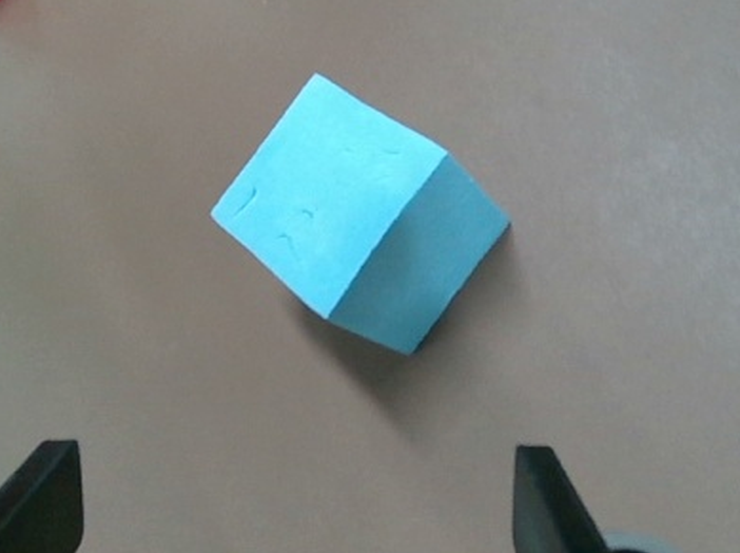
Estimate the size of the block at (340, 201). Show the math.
True size ≈ 8.2 cm
Edges: (263, 144), (458, 289)
Size in pixels = √((458 - 263)² + (289 - 144)²) = 243 px
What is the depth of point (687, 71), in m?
0.25
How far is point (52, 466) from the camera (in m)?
0.14
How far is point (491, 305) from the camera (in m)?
0.25
